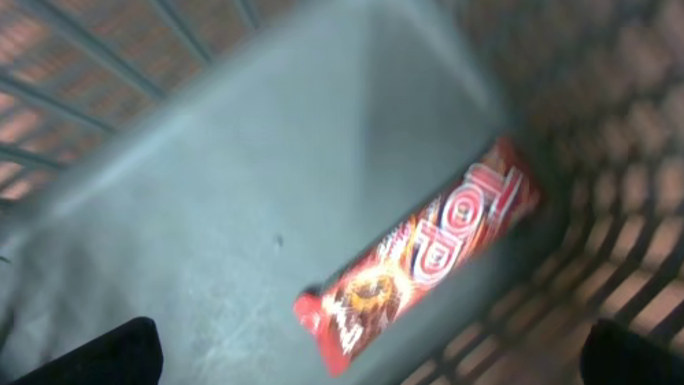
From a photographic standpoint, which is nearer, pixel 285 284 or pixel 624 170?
pixel 624 170

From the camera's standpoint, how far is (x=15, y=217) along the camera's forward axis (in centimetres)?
28.4

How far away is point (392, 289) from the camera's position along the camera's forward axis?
278mm

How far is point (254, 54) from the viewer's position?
0.294 meters

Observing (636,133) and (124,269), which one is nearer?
(636,133)

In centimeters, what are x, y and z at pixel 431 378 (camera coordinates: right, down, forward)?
(5.2, 10.8, 25.5)

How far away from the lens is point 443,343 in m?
0.277

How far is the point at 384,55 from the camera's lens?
29.7cm

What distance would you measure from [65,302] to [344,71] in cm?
23.0

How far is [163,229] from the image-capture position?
0.291 m

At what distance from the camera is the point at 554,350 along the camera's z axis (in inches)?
8.27

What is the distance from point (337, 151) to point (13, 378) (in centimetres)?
24.2

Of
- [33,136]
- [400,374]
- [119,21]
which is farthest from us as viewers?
[400,374]

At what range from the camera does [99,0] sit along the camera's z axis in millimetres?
188

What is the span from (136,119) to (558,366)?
0.895ft

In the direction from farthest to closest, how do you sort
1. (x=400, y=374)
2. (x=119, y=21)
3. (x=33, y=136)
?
(x=400, y=374)
(x=33, y=136)
(x=119, y=21)

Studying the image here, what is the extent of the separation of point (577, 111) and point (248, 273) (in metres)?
0.222

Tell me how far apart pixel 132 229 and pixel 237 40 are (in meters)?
0.137

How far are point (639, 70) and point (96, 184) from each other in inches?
12.26

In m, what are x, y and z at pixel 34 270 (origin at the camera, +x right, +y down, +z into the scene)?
(-0.192, 0.049, 0.289)

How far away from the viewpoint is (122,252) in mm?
290

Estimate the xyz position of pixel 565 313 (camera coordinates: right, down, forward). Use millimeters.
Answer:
(117, 63, 226)
